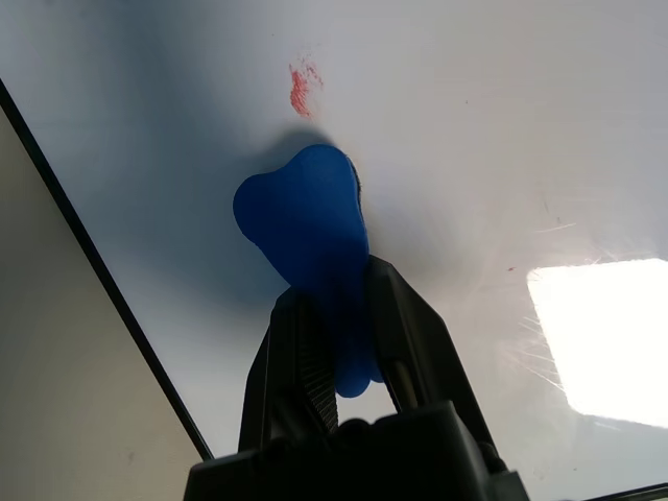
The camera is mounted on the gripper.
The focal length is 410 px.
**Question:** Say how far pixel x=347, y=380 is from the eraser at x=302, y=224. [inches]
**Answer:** Best guess: 2.1 in.

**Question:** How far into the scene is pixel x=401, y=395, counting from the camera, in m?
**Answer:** That's 0.082 m.

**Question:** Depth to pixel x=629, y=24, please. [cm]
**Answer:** The depth is 11.0 cm.

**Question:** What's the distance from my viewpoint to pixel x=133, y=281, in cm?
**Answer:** 15.7 cm.

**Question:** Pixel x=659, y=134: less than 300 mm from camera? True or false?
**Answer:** true

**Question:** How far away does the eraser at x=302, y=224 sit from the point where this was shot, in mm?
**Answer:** 122 mm or so.

